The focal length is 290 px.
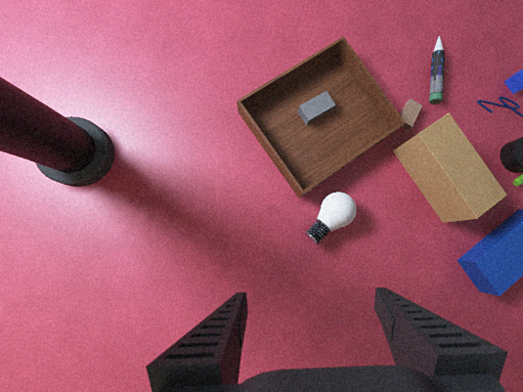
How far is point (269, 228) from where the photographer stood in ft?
1.33

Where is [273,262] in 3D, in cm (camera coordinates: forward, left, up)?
(39.7, -1.9, -9.4)

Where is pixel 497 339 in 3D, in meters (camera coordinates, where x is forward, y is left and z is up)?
(0.379, -0.357, -0.216)

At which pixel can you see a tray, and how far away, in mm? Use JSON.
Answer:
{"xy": [328, 132], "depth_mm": 426}

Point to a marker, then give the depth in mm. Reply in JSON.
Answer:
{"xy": [437, 73], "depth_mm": 429}

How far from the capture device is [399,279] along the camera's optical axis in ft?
1.29

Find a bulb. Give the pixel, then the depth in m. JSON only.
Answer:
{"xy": [333, 216], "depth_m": 0.366}

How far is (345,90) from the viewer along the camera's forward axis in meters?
0.44

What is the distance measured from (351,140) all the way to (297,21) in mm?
206

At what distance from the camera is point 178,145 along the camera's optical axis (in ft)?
1.39

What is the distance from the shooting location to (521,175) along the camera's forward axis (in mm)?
415

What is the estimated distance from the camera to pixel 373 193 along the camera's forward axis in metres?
0.41

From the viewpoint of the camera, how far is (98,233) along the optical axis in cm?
40.2

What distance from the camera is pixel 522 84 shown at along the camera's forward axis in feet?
1.39

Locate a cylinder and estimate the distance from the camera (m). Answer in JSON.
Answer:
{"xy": [522, 154], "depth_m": 0.400}

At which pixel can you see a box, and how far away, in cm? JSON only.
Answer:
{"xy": [450, 172], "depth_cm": 34.8}

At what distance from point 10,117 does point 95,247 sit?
0.19 meters

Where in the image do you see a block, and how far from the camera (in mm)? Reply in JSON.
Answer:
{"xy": [316, 108], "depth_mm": 413}

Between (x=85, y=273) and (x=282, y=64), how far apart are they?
401 mm
